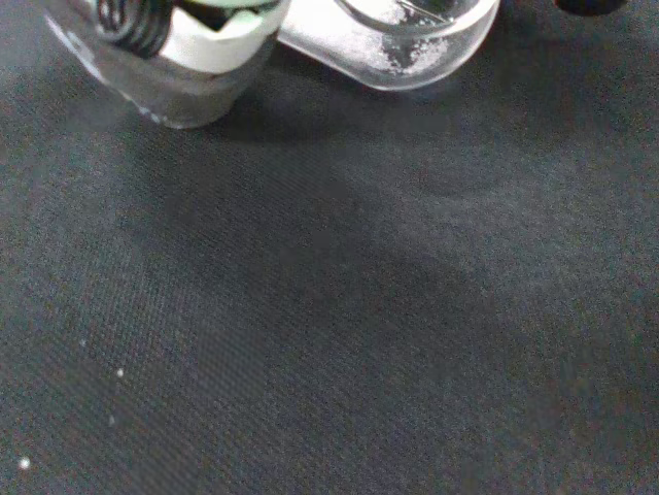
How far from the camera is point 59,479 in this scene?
90 mm

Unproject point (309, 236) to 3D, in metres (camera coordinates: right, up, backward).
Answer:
(-0.004, 0.002, -0.116)

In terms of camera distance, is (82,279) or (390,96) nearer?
(82,279)

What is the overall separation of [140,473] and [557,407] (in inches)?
2.48

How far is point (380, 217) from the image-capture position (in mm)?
118

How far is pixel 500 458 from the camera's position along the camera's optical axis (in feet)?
0.305

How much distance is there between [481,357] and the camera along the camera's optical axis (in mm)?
102

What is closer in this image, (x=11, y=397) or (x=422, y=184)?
(x=11, y=397)

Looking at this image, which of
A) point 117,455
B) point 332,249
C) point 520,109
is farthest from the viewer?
point 520,109

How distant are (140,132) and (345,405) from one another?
0.231ft

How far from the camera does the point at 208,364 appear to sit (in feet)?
0.331

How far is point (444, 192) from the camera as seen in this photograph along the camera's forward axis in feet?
0.400

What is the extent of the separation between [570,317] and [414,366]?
0.093ft

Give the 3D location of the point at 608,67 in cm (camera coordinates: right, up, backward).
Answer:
(6.1, 4.0, -14.1)

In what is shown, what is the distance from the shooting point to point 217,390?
9.8 centimetres

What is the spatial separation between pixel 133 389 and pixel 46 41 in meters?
0.087

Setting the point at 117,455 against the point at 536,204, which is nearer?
the point at 117,455

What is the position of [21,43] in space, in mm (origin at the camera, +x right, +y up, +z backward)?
(-69, 46, -141)

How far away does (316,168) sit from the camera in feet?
0.410

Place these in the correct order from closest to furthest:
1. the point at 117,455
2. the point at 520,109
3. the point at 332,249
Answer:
the point at 117,455
the point at 332,249
the point at 520,109

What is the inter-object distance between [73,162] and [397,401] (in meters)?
0.077

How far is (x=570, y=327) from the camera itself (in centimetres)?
10.6
